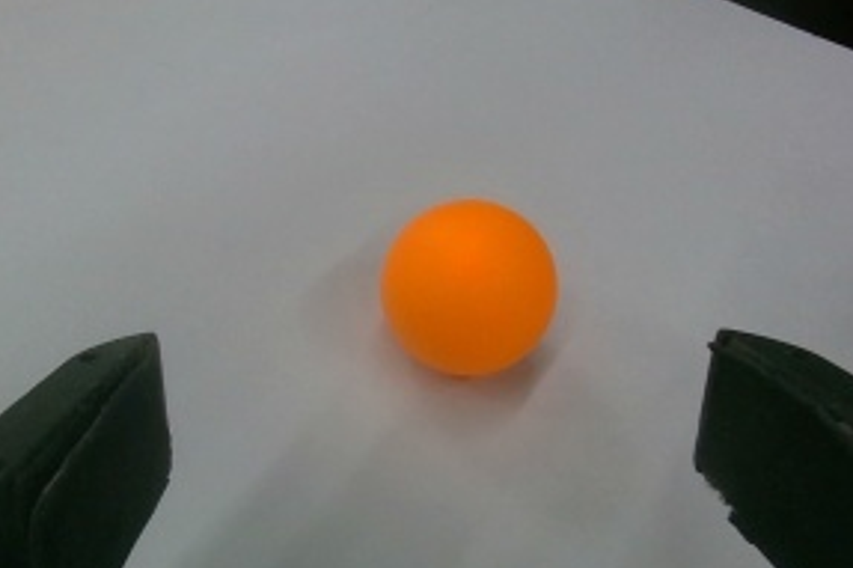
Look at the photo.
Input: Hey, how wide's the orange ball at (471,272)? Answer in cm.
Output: roughly 3.7 centimetres
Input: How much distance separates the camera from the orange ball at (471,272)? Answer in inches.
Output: roughly 5.2 inches
